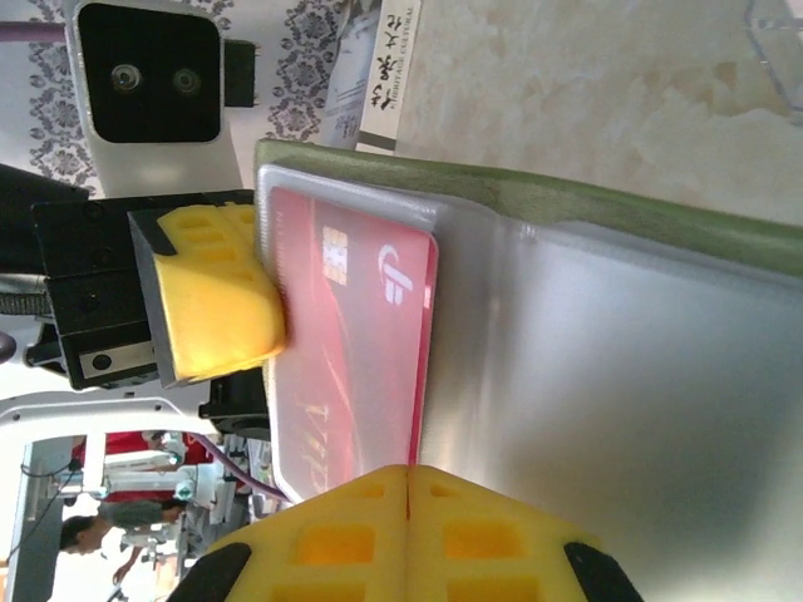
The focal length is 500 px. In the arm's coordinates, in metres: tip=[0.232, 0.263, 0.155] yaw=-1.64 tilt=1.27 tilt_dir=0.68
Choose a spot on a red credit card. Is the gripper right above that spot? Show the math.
Red credit card: pixel (358, 351)
Going straight down, the gripper lands: right of the picture
Error right in the picture: about -0.013 m
Error up in the picture: about 0.030 m
Picture right, in the arm's axes = (cos(yaw), sin(yaw)) = (cos(-1.64), sin(-1.64)) = (-0.069, -0.998)
Picture up, in the arm's axes = (-sin(yaw), cos(yaw)) = (0.998, -0.069)
Move = error right * picture right + error up * picture up = -0.013 * (-0.069, -0.998) + 0.030 * (0.998, -0.069) = (0.031, 0.011) m
Goal = tip + move = (0.232, 0.263) + (0.031, 0.011) = (0.263, 0.274) m
Distance to move = sqrt(0.031^2 + 0.011^2) = 0.033 m
Lined up (within 0.02 m)? 0.033 >= 0.02, so no
